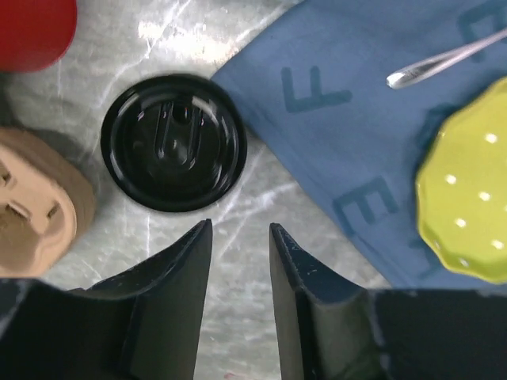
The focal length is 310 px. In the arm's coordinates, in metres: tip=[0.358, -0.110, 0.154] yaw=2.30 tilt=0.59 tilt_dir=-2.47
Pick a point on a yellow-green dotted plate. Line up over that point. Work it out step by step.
Yellow-green dotted plate: pixel (462, 176)
Going straight down, the gripper lands at: (241, 165)
Error right in the picture ≈ 0.201 m
Error up in the picture ≈ -0.006 m
Picture right, in the arm's axes = (cos(yaw), sin(yaw)) = (cos(2.30), sin(2.30)) = (-0.666, 0.746)
Picture up, in the arm's axes = (-sin(yaw), cos(yaw)) = (-0.746, -0.666)
Move = error right * picture right + error up * picture up = 0.201 * (-0.666, 0.746) + (-0.006) * (-0.746, -0.666) = (-0.129, 0.154) m
Goal = tip + move = (0.358, -0.110) + (-0.129, 0.154) = (0.229, 0.044) m
Distance to move = sqrt((-0.129)^2 + 0.154^2) = 0.201 m
Lined up before moving (within 0.02 m)? 0.201 >= 0.02, so no
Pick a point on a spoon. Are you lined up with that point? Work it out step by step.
Spoon: pixel (425, 69)
Going straight down, the gripper lands at: (241, 165)
Error right in the picture ≈ 0.152 m
Error up in the picture ≈ 0.085 m
Picture right, in the arm's axes = (cos(yaw), sin(yaw)) = (cos(2.30), sin(2.30)) = (-0.666, 0.746)
Picture up, in the arm's axes = (-sin(yaw), cos(yaw)) = (-0.746, -0.666)
Move = error right * picture right + error up * picture up = 0.152 * (-0.666, 0.746) + 0.085 * (-0.746, -0.666) = (-0.165, 0.057) m
Goal = tip + move = (0.358, -0.110) + (-0.165, 0.057) = (0.193, -0.053) m
Distance to move = sqrt((-0.165)^2 + 0.057^2) = 0.175 m
Lined up (within 0.02 m)? 0.175 >= 0.02, so no
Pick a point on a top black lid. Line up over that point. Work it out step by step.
Top black lid: pixel (173, 140)
Going straight down, the gripper lands at: (241, 165)
Error right in the picture ≈ -0.047 m
Error up in the picture ≈ 0.031 m
Picture right, in the arm's axes = (cos(yaw), sin(yaw)) = (cos(2.30), sin(2.30)) = (-0.666, 0.746)
Picture up, in the arm's axes = (-sin(yaw), cos(yaw)) = (-0.746, -0.666)
Move = error right * picture right + error up * picture up = -0.047 * (-0.666, 0.746) + 0.031 * (-0.746, -0.666) = (0.008, -0.056) m
Goal = tip + move = (0.358, -0.110) + (0.008, -0.056) = (0.366, -0.166) m
Distance to move = sqrt(0.008^2 + (-0.056)^2) = 0.057 m
Lined up before moving (within 0.02 m)? 0.057 >= 0.02, so no
